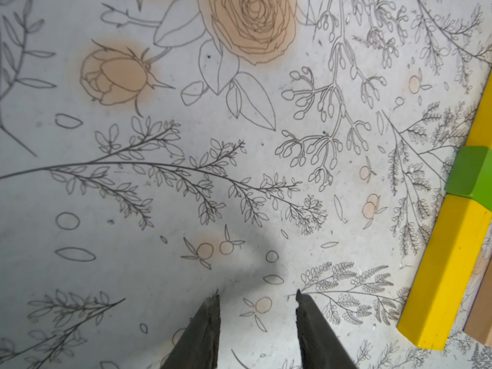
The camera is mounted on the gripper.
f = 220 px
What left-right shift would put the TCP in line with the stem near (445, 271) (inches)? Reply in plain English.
My estimate is 4.5 in right.
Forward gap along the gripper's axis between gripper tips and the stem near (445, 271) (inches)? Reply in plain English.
The stem near (445, 271): 1.3 in.
